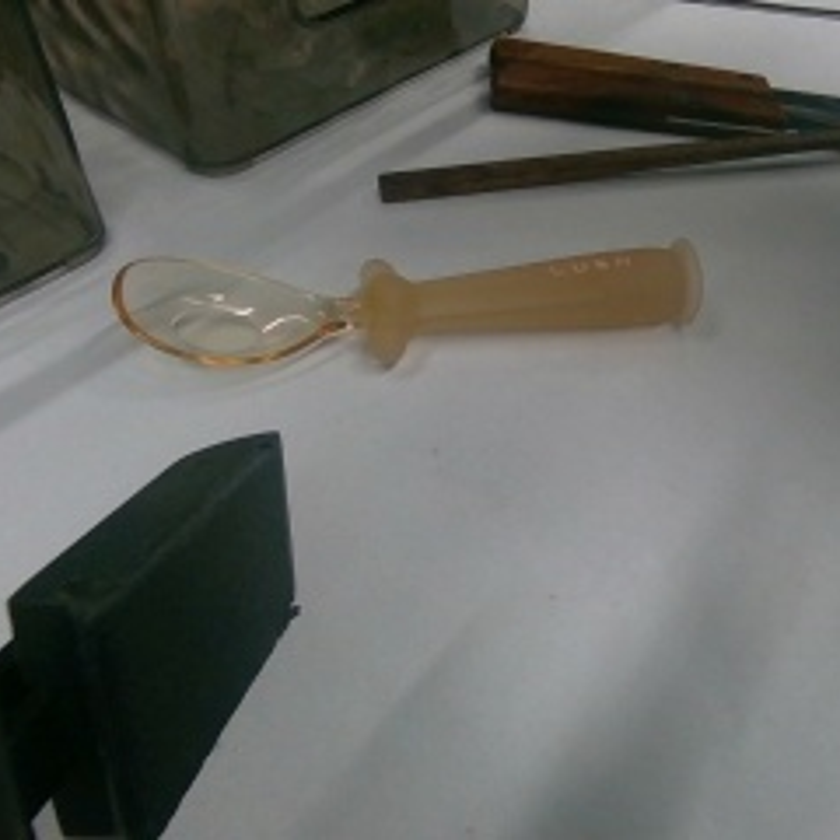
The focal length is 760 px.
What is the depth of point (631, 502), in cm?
16.0
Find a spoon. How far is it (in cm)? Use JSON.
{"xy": [211, 313], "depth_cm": 17.7}
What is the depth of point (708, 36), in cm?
30.9
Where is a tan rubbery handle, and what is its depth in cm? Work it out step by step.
Pixel: (631, 288)
Opposite edges: (358, 314), (696, 291)
Size in the image = √((696 − 358)² + (314 − 291)²) = 339 px
True size ≈ 8.3 cm
Depth = focal length × true size / size in the image = 760 × 8.3 / 339 = 18.6 cm
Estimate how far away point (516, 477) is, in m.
0.160
